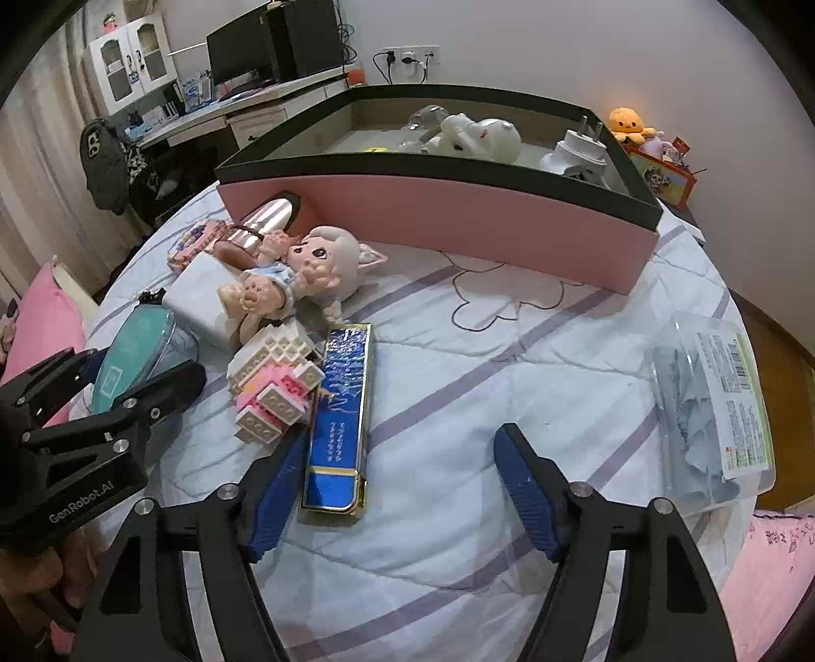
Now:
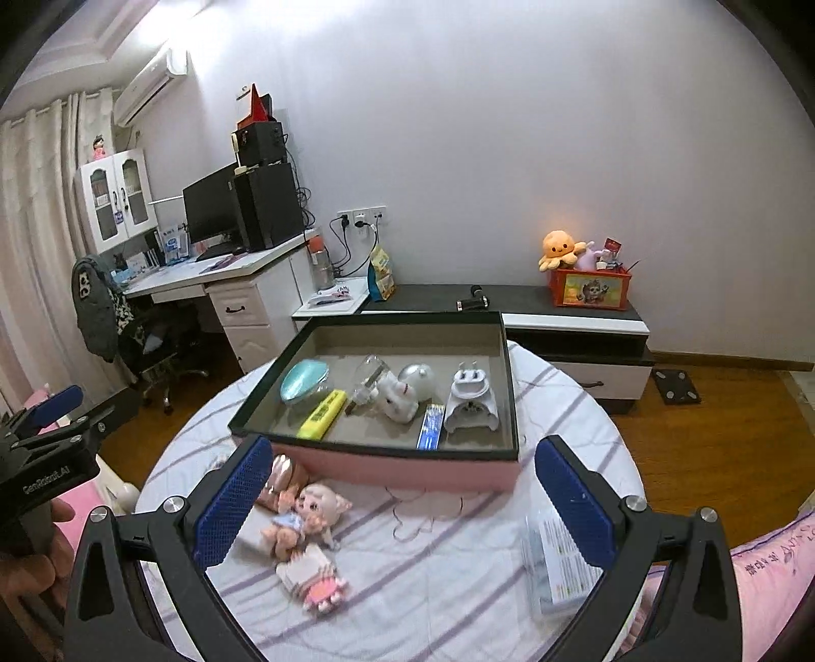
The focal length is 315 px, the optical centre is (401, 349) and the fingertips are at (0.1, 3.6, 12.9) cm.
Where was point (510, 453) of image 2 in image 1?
[649, 213]
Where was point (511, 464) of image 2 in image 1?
[645, 237]
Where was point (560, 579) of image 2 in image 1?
[728, 435]
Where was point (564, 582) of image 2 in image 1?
[733, 442]
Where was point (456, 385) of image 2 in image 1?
[567, 141]
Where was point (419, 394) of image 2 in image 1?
[499, 154]
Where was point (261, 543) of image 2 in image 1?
[219, 323]
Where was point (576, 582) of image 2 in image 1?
[746, 446]
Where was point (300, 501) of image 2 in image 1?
[297, 246]
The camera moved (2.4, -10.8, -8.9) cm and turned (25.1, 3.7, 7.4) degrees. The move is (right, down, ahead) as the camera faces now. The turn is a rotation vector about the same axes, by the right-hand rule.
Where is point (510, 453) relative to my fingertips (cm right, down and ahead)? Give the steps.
In image 1: (649, 213)
Lens distortion: too large to triangulate
Depth: about 22.5 cm
Right of the camera: about 8.5 cm
Down from the camera: about 8.1 cm
From the fingertips = (right, down, depth) - fingertips = (8.5, 8.1, 22.5) - (0.1, 3.6, 12.9) = (8.4, 4.5, 9.6) cm
Between the fingers? no
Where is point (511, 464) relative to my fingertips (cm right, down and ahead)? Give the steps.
In image 1: (645, 237)
Lens distortion: too large to triangulate
Depth: about 22.8 cm
Right of the camera: about 8.8 cm
Down from the camera: about 9.2 cm
From the fingertips = (right, down, depth) - fingertips = (8.8, 9.2, 22.8) - (0.1, 3.6, 12.9) = (8.7, 5.6, 9.9) cm
Between the fingers? no
